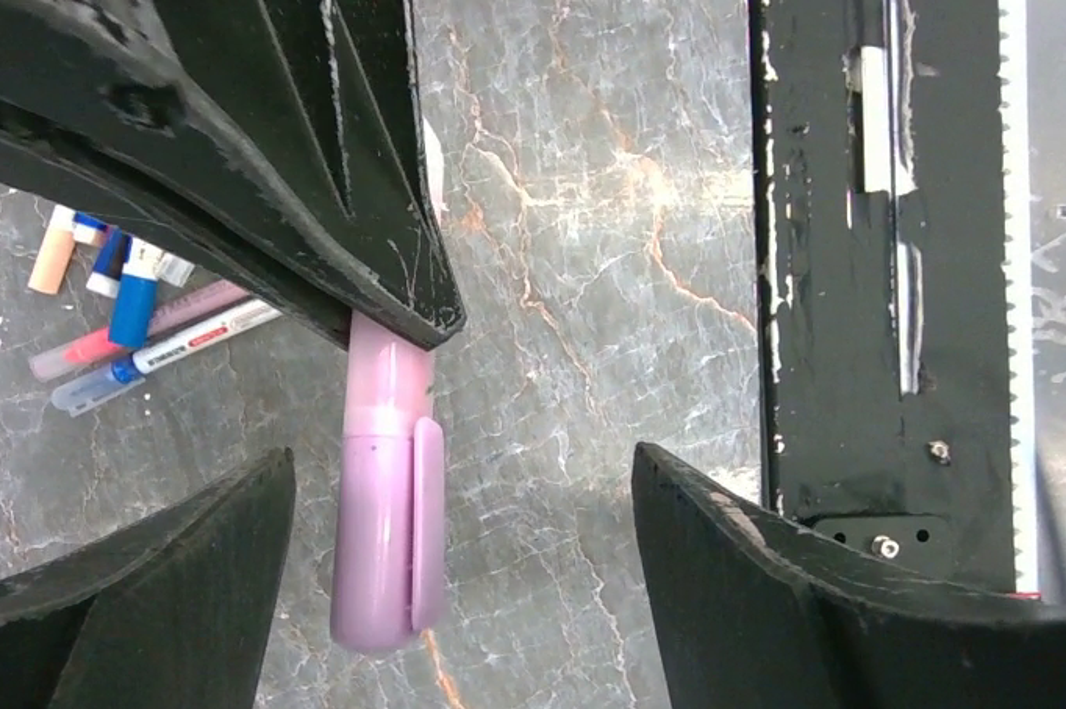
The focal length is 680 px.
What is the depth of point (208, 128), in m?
0.083
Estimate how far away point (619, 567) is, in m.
0.322
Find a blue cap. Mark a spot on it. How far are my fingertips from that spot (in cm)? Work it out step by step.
Where the fingertips would meet: at (461, 461), depth ≈ 14.9 cm
Blue cap: at (135, 303), depth ≈ 29.1 cm
Forward = object depth − fingertip depth = 29.1 − 14.9 = 14.2 cm
Right of the fingertips ≈ -14.3 cm
Down from the fingertips ≈ -5.0 cm
Straight-line distance = √(forward² + right² + down²) = √(14.2² + (-14.3)² + (-5.0)²) = 20.8 cm
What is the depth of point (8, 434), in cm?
31.3
